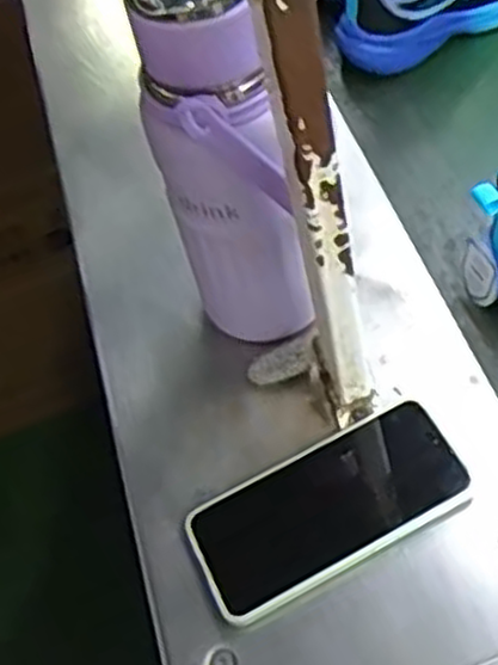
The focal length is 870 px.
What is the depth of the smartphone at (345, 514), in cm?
51.6
